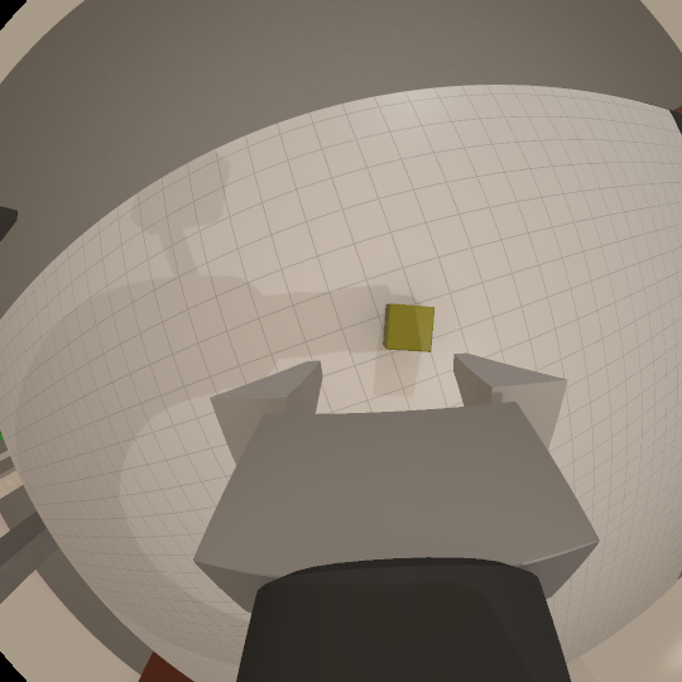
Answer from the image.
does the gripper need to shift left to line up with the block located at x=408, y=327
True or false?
False
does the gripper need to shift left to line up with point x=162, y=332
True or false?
True
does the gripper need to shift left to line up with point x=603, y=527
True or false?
False
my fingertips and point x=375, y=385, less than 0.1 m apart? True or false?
True
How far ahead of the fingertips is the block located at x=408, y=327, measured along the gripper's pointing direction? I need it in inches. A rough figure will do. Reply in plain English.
Looking down the gripper's axis, the fingertips are behind the block located at x=408, y=327 by 2 in.
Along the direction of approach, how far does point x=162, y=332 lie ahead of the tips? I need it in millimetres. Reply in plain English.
Looking down the gripper's axis, the fingertips are behind point x=162, y=332 by 61 mm.
